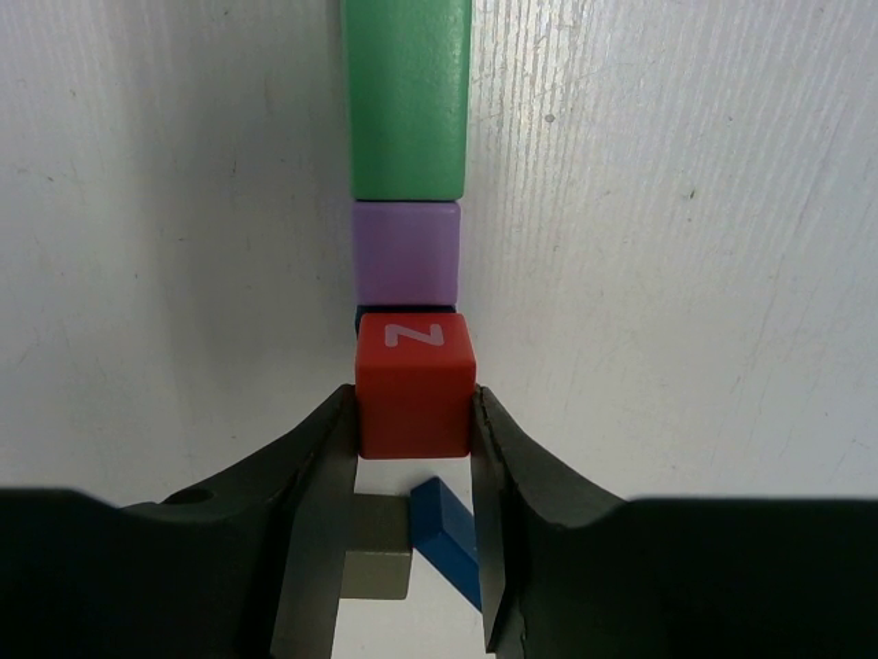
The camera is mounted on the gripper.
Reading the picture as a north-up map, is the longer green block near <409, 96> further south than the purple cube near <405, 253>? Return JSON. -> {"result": "no"}
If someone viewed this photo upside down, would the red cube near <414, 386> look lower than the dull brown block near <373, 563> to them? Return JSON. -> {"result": "yes"}
